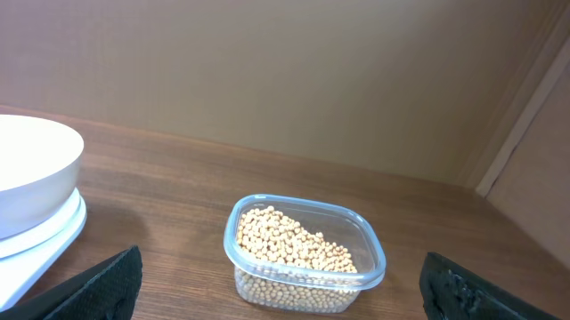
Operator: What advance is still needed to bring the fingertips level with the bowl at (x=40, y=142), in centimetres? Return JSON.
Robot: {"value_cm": 23.6}
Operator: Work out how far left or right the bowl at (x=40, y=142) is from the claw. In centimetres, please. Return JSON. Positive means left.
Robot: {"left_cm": 28.2}
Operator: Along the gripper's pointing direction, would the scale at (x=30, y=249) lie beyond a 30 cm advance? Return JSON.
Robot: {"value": false}
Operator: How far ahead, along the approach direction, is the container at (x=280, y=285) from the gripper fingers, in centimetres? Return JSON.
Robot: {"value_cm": 11.9}
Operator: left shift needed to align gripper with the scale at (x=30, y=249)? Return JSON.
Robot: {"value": true}
